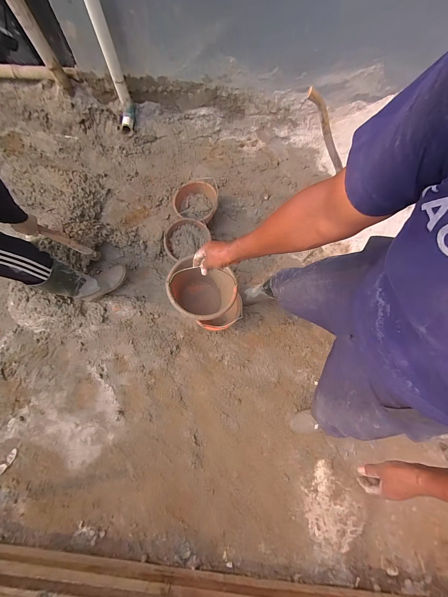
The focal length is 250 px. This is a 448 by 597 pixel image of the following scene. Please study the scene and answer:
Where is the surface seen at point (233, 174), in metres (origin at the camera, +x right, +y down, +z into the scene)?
(0.056, -0.803, 1.641)

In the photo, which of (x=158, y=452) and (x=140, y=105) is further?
(x=140, y=105)

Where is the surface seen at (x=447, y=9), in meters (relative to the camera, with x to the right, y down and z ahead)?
(0.922, -1.195, 1.066)

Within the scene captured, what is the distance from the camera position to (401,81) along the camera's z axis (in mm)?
1413

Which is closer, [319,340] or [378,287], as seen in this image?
[378,287]

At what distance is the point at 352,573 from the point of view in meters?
1.112

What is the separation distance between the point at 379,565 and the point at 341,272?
142.4cm

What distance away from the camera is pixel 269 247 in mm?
517

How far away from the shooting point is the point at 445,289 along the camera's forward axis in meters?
0.231

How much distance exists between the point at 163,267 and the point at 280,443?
3.695 ft

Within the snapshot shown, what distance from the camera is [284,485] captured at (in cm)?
118.8

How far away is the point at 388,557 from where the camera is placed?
114.8cm

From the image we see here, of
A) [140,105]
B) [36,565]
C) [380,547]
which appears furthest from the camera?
[140,105]

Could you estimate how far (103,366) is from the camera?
4.324ft

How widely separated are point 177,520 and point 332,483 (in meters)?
0.740

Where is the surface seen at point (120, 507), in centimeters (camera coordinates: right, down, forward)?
(-49.4, 99.2, 117.8)

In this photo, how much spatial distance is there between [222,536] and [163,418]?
57.4cm

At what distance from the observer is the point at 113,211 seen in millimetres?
1567

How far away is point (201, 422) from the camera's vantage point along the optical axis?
1.249 meters

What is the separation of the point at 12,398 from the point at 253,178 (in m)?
1.860

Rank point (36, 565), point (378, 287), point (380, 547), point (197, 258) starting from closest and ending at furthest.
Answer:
point (378, 287)
point (197, 258)
point (36, 565)
point (380, 547)

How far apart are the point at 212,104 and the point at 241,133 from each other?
0.243m
